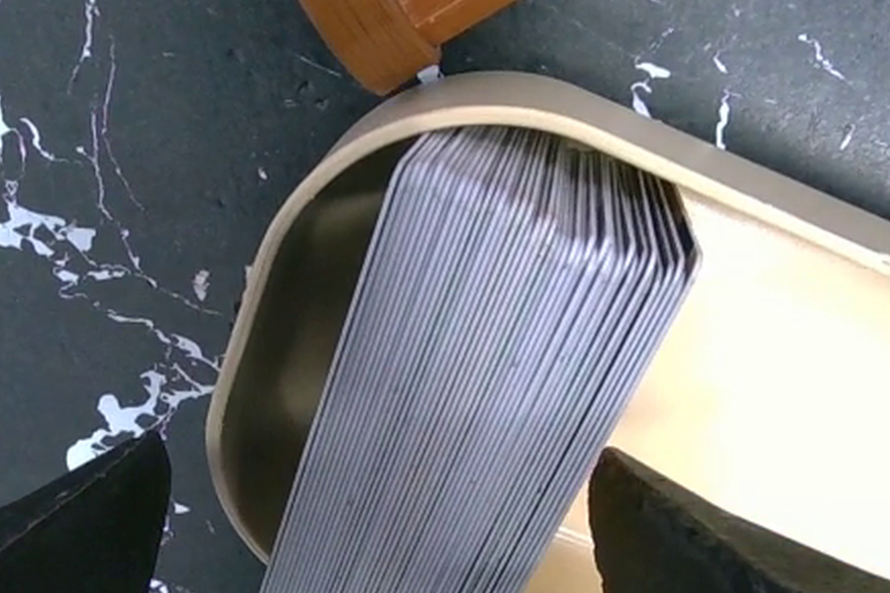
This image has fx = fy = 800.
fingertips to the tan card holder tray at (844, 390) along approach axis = 2 cm
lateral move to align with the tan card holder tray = 10 cm right
